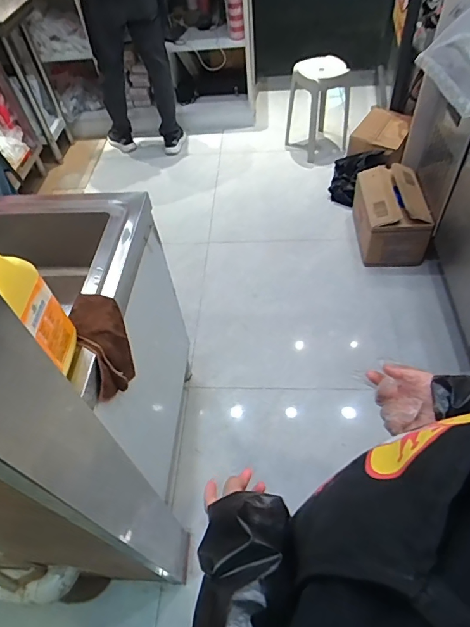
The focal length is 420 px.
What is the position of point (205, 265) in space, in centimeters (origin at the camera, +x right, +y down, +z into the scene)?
(-13.5, -22.3, 192.1)

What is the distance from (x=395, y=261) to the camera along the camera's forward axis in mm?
1803

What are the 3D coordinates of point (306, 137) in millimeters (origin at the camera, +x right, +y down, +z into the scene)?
(415, -1014, 2412)

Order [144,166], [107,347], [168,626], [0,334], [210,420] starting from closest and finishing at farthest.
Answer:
[0,334] < [107,347] < [168,626] < [210,420] < [144,166]

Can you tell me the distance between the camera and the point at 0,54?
6.799 ft

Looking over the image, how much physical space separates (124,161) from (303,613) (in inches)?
100.45

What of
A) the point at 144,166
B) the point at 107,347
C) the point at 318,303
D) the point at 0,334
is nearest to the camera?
the point at 0,334

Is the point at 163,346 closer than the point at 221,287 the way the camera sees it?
Yes

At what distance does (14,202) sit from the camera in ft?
3.43

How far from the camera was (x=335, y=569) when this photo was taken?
9.92 inches

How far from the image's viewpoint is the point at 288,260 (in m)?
1.92

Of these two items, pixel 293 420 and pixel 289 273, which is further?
pixel 289 273

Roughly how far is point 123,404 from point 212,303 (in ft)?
1.96

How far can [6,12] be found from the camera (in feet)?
6.98

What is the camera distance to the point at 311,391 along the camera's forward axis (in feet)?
4.97

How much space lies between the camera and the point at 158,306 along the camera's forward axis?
1.45m

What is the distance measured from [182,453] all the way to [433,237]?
1260 mm

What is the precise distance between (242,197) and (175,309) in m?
0.96

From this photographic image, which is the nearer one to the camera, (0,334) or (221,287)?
(0,334)

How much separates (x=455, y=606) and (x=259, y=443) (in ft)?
4.18

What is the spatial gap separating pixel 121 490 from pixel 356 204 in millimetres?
1561

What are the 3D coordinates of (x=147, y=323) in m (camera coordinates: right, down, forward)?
(-0.309, 0.037, 1.471)

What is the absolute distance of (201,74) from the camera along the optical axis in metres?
2.50
